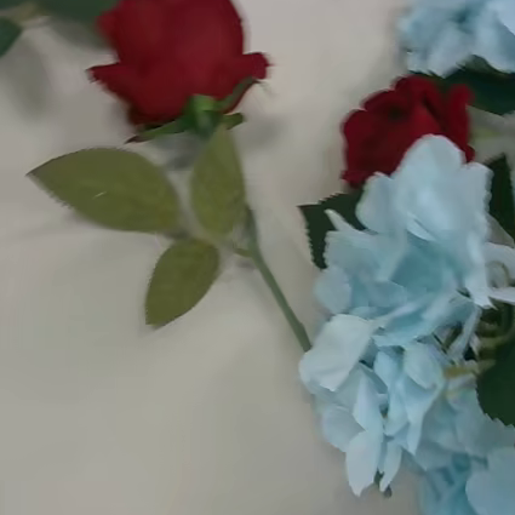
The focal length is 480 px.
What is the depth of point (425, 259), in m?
0.205
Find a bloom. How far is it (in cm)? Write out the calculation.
Location: (164, 47)
Endpoints: (103, 84), (237, 14)
Size in pixels = sqrt((237 - 103)^2 + (84 - 14)^2) = 151 px
True size ≈ 8.0 cm
Depth = focal length * true size / size in pixels = 480 * 8.0 / 151 = 25.4 cm
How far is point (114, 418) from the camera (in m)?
0.246
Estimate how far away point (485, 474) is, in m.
0.252
